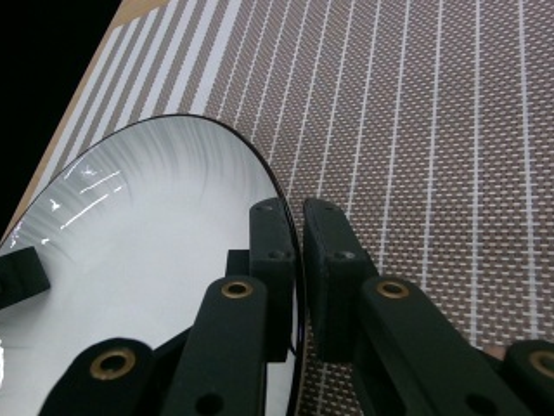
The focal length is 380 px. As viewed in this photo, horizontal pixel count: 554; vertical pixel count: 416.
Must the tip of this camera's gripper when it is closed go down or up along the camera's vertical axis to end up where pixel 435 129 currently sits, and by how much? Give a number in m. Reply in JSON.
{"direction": "up", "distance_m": 0.033}

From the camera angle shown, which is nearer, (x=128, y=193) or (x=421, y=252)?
(x=421, y=252)

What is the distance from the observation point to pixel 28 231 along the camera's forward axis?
0.185 m

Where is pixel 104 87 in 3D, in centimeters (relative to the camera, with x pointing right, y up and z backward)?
(-12.9, 9.0, -27.6)

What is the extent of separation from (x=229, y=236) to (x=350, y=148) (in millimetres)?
57

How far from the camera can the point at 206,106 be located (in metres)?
0.199

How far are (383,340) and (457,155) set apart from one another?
80 millimetres

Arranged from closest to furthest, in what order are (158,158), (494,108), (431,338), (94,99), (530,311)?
1. (431,338)
2. (530,311)
3. (494,108)
4. (158,158)
5. (94,99)

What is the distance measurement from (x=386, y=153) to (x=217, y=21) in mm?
159

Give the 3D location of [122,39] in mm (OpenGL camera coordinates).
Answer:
(-126, 138, -300)

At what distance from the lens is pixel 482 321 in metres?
0.098

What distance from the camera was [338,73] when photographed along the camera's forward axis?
0.161 m

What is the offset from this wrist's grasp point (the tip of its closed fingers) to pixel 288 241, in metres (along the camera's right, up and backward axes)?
(-0.002, -0.001, 0.029)

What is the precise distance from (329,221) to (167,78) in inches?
7.27

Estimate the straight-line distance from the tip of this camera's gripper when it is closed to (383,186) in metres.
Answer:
0.037

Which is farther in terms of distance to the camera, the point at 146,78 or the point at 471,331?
the point at 146,78

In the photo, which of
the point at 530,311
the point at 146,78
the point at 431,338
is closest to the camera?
the point at 431,338

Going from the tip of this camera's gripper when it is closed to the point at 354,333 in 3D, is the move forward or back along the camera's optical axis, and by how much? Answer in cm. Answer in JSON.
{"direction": "back", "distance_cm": 3.6}

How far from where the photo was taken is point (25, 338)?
0.583 feet

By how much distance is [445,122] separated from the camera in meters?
0.127

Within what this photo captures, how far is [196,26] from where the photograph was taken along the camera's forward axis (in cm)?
24.4

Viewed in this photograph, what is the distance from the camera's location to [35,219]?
185 millimetres

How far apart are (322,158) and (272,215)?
0.058m

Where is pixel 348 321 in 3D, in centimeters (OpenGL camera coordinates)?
(1.4, -2.3, -7.6)

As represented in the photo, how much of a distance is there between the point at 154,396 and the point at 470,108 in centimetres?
12.2

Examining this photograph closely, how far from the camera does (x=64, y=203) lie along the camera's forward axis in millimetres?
185

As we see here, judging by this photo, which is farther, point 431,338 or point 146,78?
point 146,78
